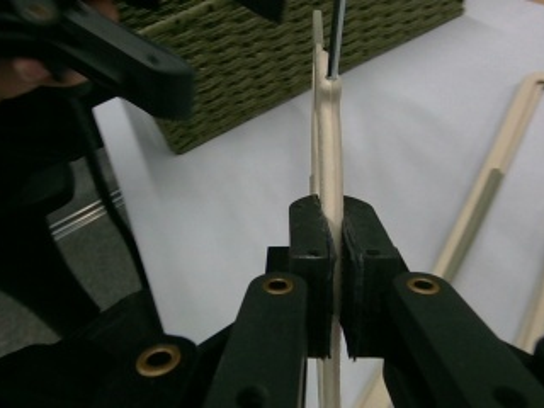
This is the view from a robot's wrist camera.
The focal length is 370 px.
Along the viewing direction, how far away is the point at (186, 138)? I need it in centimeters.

36.9 cm

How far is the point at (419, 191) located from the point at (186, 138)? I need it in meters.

0.224 m

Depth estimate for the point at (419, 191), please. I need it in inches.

10.8 in

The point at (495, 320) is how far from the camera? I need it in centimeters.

20.3 cm

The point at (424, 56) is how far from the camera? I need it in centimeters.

38.4 cm

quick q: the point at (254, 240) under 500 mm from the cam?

yep

